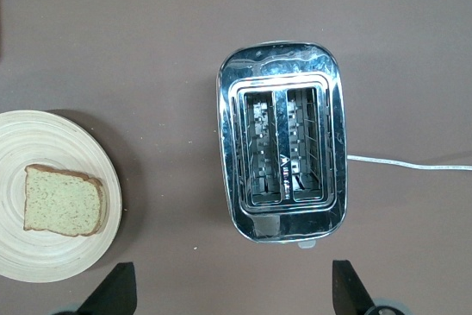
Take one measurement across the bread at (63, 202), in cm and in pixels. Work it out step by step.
Actual size ≈ 11.2 cm
Edge pixels: (59, 233), (68, 171)
Size in the image = √((68 − 59)² + (233 − 171)²) = 63 px
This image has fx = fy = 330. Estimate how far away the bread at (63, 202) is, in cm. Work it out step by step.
Distance from the camera = focal length × actual size ÷ size in the image = 330 × 11.2 ÷ 63 = 58.7 cm
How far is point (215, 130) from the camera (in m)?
0.586
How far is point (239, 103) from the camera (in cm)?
39.9
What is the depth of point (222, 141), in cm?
39.9
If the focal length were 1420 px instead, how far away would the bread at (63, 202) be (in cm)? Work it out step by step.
Distance from the camera = focal length × actual size ÷ size in the image = 1420 × 11.2 ÷ 63 = 252.4 cm
